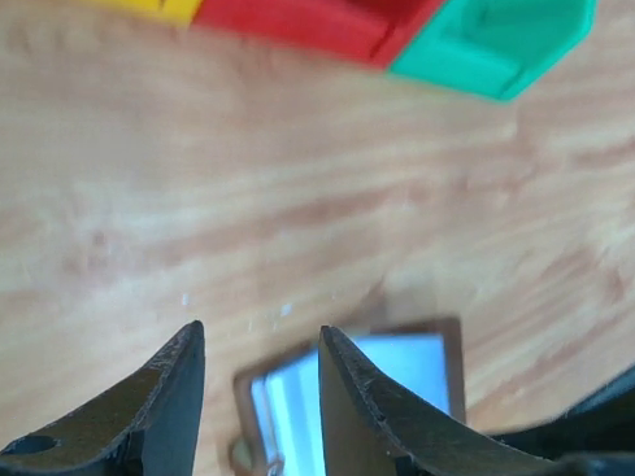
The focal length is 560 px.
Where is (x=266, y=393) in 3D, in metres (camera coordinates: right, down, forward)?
(-0.031, 0.094, 0.331)

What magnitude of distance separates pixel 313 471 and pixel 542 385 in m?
0.292

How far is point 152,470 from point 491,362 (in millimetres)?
460

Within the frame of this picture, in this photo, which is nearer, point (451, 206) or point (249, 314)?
point (249, 314)

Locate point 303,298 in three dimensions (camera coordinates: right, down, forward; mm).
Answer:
(-10, 39, 353)

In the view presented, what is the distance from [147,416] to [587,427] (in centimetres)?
28.4

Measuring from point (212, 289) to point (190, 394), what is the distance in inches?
7.95

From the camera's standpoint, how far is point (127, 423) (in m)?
0.079

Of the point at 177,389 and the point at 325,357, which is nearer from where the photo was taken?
the point at 177,389

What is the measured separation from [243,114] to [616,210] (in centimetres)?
44.5

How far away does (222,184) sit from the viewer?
12.03 inches

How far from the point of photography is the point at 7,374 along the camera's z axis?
0.809 ft

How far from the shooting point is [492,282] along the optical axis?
1.567 ft

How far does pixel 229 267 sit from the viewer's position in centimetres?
31.5

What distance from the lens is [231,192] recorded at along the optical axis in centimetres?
31.0

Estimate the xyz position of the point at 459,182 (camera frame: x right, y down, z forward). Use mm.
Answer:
(104, -41, 431)

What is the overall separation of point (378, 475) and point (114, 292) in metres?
0.231

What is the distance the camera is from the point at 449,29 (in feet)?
1.296

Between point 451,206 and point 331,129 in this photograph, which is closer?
point 331,129

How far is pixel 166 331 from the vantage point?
0.296 metres

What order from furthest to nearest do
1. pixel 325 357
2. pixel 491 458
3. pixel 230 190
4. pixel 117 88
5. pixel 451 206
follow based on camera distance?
pixel 451 206 > pixel 230 190 > pixel 117 88 > pixel 325 357 > pixel 491 458

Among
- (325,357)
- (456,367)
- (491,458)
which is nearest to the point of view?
(491,458)

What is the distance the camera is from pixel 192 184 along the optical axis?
0.294 meters
